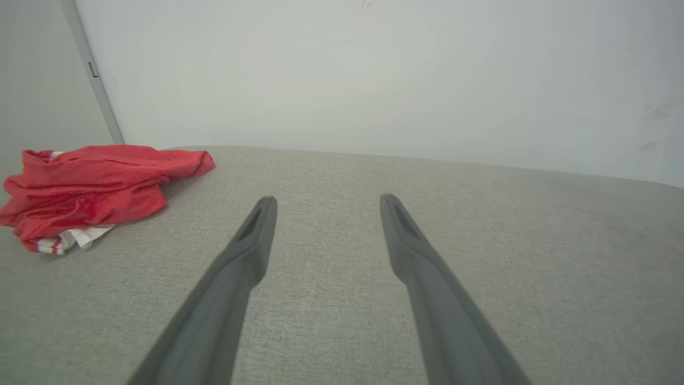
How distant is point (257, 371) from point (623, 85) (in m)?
0.885

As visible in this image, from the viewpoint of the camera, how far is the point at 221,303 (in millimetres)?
67

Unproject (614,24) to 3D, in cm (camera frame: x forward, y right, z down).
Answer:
(50.8, 57.6, -33.3)

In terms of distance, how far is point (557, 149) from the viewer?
0.648m

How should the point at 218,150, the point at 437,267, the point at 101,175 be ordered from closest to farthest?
the point at 437,267 < the point at 101,175 < the point at 218,150

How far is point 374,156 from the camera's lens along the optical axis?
48.0cm

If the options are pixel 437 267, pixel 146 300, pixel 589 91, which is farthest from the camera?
pixel 589 91

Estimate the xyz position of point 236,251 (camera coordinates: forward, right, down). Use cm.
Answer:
(8.2, -3.3, 2.1)

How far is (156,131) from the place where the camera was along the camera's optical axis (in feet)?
2.261

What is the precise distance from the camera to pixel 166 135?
69.3 centimetres

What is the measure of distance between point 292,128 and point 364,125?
0.183m

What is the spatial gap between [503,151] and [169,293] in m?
0.736

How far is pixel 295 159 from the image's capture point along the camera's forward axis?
1.513ft

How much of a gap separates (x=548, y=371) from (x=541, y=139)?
625 millimetres

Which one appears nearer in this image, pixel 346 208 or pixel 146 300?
pixel 146 300

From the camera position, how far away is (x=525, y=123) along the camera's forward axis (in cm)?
62.1

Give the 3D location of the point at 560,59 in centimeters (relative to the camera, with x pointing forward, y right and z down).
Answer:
(54.9, 48.0, -27.0)

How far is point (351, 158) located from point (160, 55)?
1.727 feet

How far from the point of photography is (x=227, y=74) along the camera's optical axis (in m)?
0.607

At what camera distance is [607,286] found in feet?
0.790

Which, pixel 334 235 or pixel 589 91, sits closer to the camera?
pixel 334 235

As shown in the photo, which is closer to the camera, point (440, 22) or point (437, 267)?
point (437, 267)

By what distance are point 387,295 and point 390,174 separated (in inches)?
8.89
